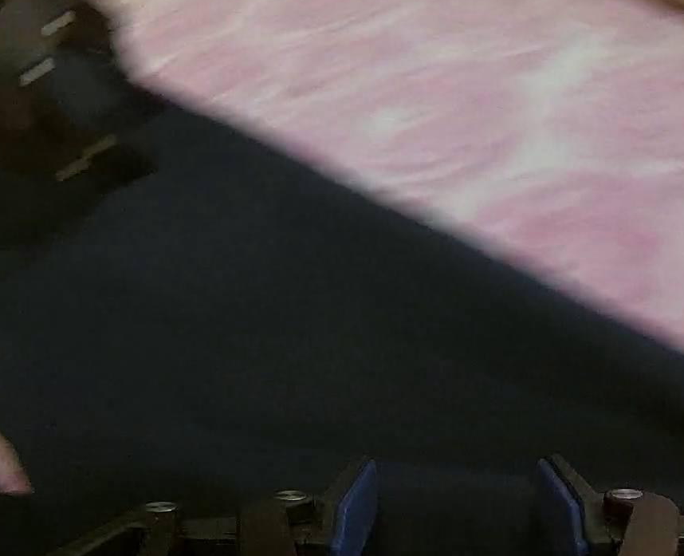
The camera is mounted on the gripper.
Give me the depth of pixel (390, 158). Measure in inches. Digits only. 13.5
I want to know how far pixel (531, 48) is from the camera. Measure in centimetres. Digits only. 39.8
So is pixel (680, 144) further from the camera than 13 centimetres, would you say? yes
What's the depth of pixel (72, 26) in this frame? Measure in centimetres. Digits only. 32.3
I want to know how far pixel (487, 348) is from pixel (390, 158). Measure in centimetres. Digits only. 17.0
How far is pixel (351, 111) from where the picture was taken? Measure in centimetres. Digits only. 37.7
